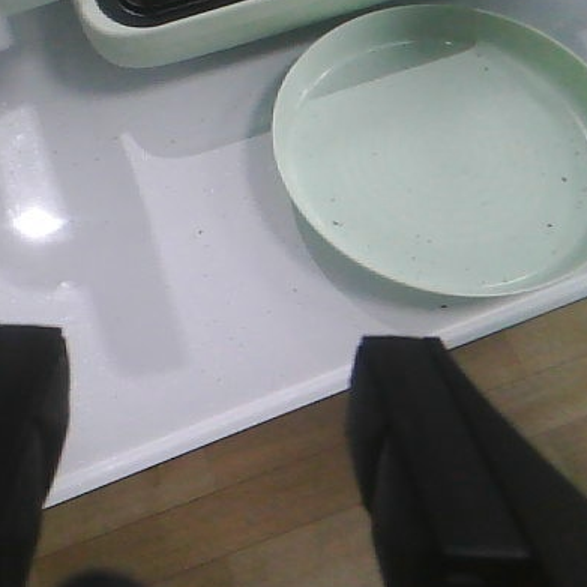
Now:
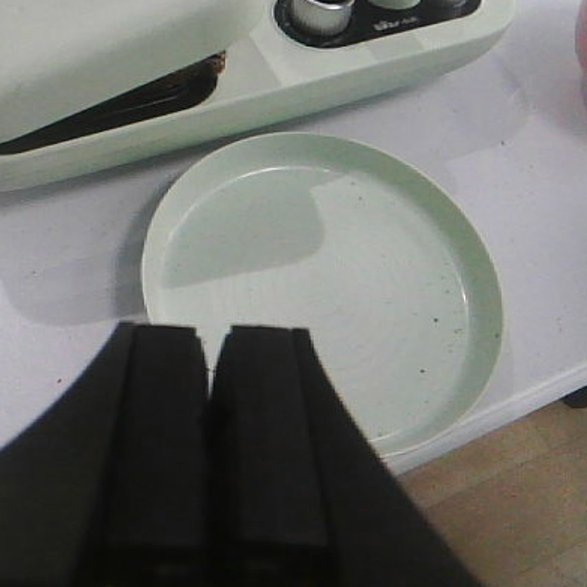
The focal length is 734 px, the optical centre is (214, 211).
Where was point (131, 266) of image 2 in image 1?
[262, 134]
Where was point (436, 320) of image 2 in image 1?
[564, 179]
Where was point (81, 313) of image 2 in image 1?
[218, 175]
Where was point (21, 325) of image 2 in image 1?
[165, 186]
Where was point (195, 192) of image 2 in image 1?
[321, 66]
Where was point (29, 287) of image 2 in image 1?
[170, 154]
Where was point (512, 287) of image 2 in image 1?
out of view
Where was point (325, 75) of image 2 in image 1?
out of view
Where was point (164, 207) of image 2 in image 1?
[292, 79]
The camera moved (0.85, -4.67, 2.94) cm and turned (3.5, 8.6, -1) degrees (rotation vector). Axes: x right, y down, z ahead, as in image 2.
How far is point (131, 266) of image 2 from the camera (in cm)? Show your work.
Match in image 1: (262, 134)
Lens distortion: small
Corrected for the turn = (262, 134) rotated by (-3.5, -8.6, 1) degrees = (153, 179)
Disparity in y = 179 - 266 = -87 px
Pixels from centre = 179 - 211 = -32 px
Depth = (focal length * move down - pixels from centre * move ahead) / disparity = (734 * (-4.67) - (-32) * 2.94) / (-87) = (-3427.78 - (-94.08)) / (-87) = -3333.7 / (-87) = 38.3 cm
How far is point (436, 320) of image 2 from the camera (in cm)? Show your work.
Match in image 1: (564, 179)
Lens distortion: small
Corrected for the turn = (564, 179) rotated by (-3.5, -8.6, 1) degrees = (437, 229)
Disparity in y = 229 - 320 = -91 px
Pixels from centre = 229 - 211 = 18 px
Depth = (focal length * move down - pixels from centre * move ahead) / disparity = (734 * (-4.67) - 18 * 2.94) / (-91) = (-3427.78 - 52.92) / (-91) = -3480.7 / (-91) = 38.2 cm
